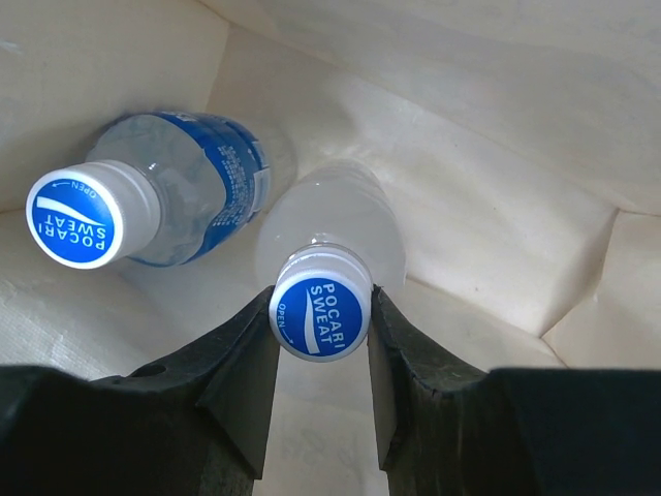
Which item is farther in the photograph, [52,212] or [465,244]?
[465,244]

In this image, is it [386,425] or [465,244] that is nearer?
[386,425]

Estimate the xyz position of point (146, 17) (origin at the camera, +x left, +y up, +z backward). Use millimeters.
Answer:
(80, 95, -167)

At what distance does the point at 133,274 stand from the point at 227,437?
0.397 ft

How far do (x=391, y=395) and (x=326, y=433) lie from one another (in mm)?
105

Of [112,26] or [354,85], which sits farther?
[354,85]

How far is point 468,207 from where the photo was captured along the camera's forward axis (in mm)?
308

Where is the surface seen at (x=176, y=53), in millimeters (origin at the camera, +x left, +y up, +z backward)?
(81, 96, -200)

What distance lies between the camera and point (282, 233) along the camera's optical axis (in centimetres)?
16.6

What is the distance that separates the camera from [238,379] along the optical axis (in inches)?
3.39

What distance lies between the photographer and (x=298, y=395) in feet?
0.597

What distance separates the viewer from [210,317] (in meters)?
0.190

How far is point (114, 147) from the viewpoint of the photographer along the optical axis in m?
0.142

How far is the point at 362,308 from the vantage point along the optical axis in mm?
116

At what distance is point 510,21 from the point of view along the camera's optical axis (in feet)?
0.442

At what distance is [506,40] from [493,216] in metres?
0.175

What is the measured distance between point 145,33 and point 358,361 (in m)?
0.180

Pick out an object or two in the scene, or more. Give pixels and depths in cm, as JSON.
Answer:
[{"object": "beverage bottle", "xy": [322, 222], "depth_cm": 16.1}]
